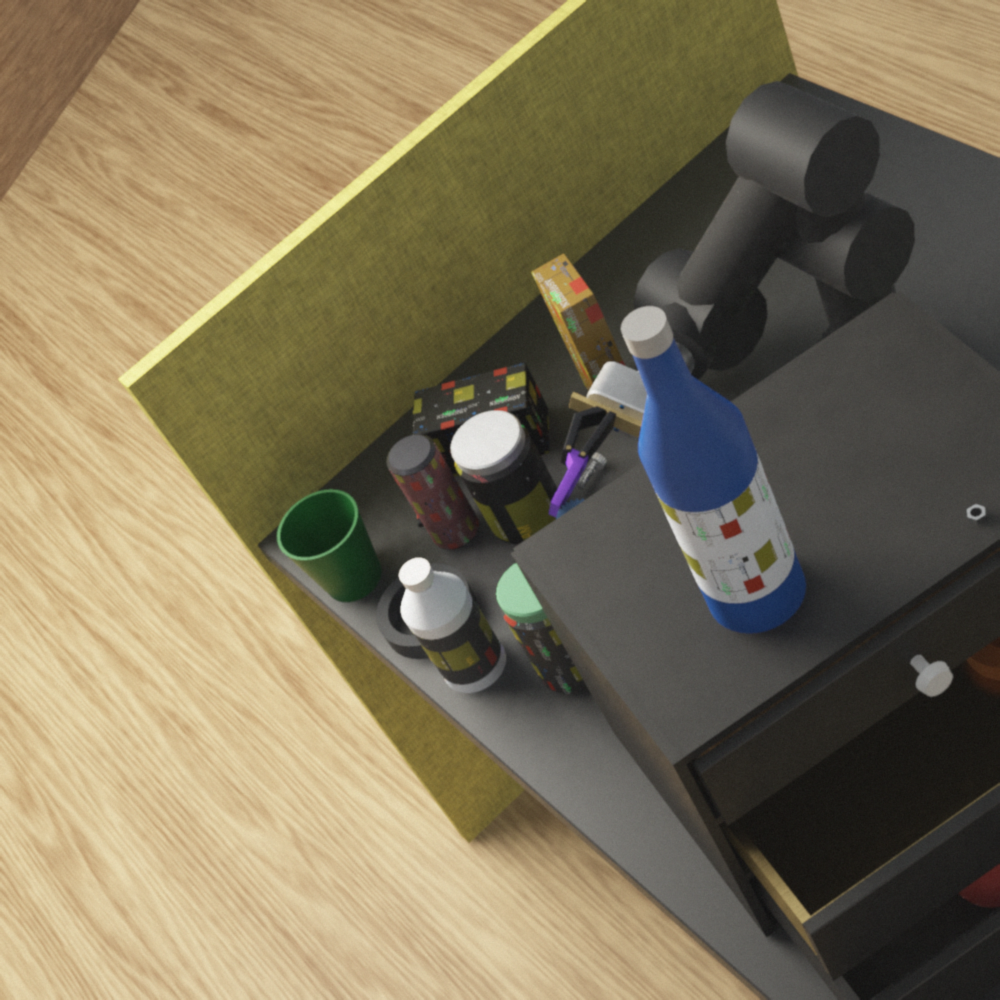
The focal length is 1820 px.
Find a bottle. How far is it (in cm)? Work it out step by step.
Position in the image: (712, 486)
Opposite edges: (654, 488), (755, 449)
Size in pixels = √((755 − 654)² + (488 − 449)²) = 108 px
Actual size ≈ 7.5 cm
Distance = focal length × actual size / size in pixels = 1820 × 7.5 / 108 = 126.4 cm
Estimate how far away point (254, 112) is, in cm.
383.9
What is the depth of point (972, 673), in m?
1.487
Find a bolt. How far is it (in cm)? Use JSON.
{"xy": [594, 465], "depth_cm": 190.4}
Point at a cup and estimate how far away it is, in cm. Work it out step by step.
Position in the image: (324, 531)
Opposite edges: (306, 497), (349, 601)
Size in pixels = √((349 − 306)² + (601 − 497)²) = 113 px
Actual size ≈ 11.8 cm
Distance = focal length × actual size / size in pixels = 1820 × 11.8 / 113 = 190.1 cm
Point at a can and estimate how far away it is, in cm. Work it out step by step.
Position in the image: (433, 491)
Opposite edges: (411, 505), (454, 478)
Size in pixels = √((454 − 411)² + (505 − 478)²) = 51 px
Actual size ≈ 5.2 cm
Distance = focal length × actual size / size in pixels = 1820 × 5.2 / 51 = 185.6 cm
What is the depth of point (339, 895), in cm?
253.4
